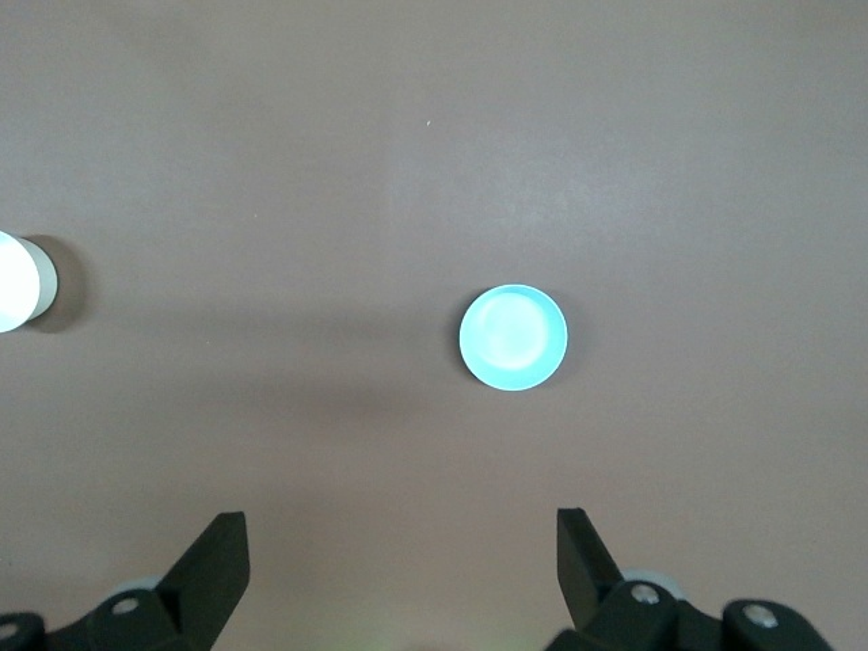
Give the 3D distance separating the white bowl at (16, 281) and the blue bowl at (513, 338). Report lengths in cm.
56.5 cm.
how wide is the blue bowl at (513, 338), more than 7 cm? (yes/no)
Yes.
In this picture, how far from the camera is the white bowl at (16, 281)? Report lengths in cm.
58.0 cm.
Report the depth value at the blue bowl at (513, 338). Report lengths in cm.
62.7 cm.
